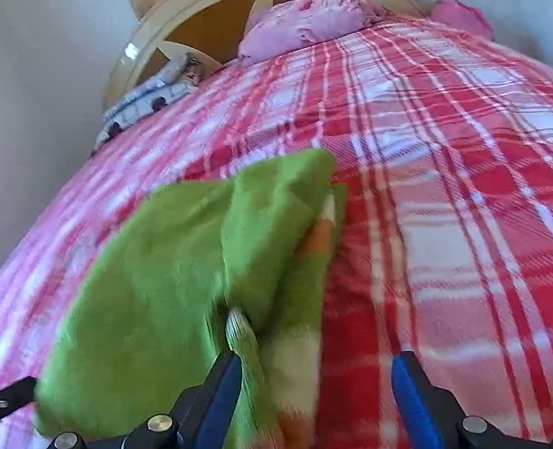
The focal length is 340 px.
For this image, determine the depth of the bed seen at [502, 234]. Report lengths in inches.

6.8 inches.

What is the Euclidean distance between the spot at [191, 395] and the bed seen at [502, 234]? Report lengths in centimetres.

19.0 centimetres.

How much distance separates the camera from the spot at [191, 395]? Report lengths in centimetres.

8.4 centimetres.

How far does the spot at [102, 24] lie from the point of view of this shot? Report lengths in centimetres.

153.6 centimetres.

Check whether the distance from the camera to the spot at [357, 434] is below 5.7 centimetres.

No.

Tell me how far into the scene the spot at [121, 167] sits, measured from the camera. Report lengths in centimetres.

82.2 centimetres.

